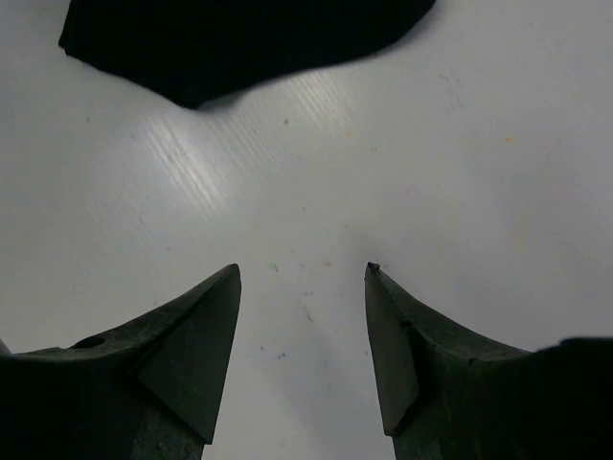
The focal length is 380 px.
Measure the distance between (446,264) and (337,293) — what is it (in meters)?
0.080

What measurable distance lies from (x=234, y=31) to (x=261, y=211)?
4.77 inches

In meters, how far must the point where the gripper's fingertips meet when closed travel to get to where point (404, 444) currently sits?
0.076

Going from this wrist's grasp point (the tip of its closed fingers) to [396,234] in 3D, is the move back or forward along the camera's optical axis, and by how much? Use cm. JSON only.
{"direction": "forward", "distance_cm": 11.7}

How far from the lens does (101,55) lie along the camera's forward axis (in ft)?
0.838

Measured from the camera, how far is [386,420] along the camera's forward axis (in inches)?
4.26

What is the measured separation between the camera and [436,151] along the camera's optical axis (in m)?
0.257

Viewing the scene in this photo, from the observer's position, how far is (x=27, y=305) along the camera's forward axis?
0.288 meters

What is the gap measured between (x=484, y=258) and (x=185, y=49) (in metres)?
0.250

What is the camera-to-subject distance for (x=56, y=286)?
0.935ft

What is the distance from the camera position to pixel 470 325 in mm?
272

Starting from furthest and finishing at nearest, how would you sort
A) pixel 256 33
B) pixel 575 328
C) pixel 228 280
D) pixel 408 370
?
pixel 575 328, pixel 256 33, pixel 228 280, pixel 408 370

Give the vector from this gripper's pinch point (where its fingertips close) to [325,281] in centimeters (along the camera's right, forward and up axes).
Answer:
(1.3, 12.4, -2.0)

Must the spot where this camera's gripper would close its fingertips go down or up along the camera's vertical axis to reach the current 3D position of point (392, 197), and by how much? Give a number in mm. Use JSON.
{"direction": "up", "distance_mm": 39}

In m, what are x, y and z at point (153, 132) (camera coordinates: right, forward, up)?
(-0.114, 0.265, 0.068)

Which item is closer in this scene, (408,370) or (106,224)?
(408,370)

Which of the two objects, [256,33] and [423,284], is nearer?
[256,33]

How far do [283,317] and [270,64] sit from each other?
178mm

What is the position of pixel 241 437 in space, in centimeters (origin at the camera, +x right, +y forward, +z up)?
(-5.7, 29.4, -16.5)

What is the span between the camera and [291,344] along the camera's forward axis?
28.1 cm

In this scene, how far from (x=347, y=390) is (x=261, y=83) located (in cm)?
23.1

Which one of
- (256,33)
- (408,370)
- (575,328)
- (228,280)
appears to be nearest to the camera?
(408,370)

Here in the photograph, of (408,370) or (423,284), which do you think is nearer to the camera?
(408,370)

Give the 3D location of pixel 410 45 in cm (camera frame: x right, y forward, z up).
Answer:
(6.4, 24.8, 12.1)

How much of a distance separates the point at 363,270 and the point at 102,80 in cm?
22.8

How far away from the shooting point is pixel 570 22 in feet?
0.793

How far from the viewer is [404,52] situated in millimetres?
249
